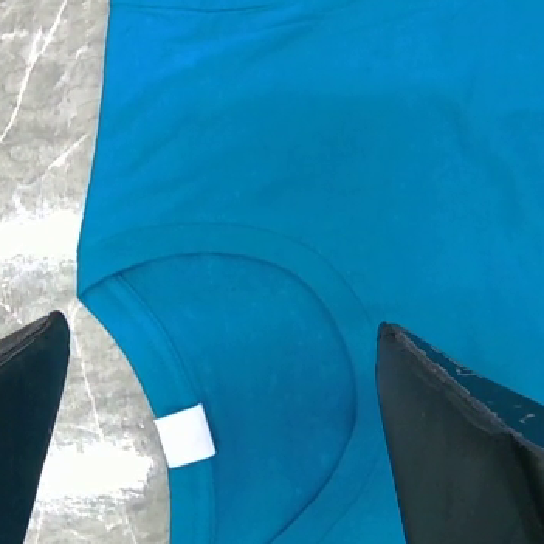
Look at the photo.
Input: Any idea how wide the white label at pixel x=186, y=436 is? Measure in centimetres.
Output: I'd say 2.3cm.
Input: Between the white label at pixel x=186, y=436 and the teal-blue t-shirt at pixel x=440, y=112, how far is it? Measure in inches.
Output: Somewhere around 8.1in.
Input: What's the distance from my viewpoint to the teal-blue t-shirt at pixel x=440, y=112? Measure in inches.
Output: Maybe 12.2in.
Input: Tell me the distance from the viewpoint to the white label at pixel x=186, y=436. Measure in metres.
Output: 0.287m.
